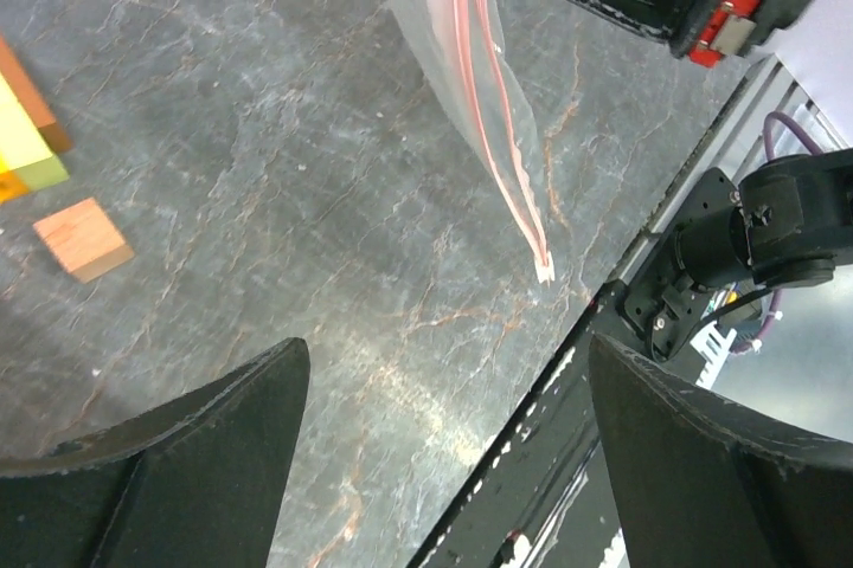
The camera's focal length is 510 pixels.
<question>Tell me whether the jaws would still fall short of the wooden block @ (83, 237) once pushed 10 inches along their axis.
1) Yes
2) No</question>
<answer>2) No</answer>
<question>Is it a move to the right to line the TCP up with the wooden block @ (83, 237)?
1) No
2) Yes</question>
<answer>1) No</answer>
